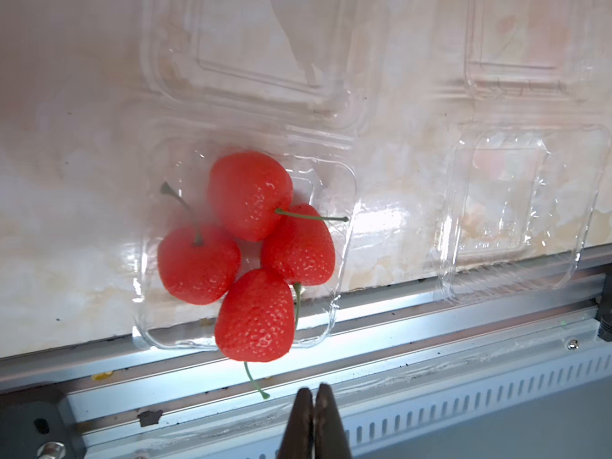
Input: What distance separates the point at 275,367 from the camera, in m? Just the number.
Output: 0.21
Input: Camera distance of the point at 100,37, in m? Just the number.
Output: 0.14
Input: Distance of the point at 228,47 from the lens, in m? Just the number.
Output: 0.15
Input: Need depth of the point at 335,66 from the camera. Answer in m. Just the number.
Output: 0.16
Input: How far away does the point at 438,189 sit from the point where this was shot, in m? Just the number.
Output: 0.20
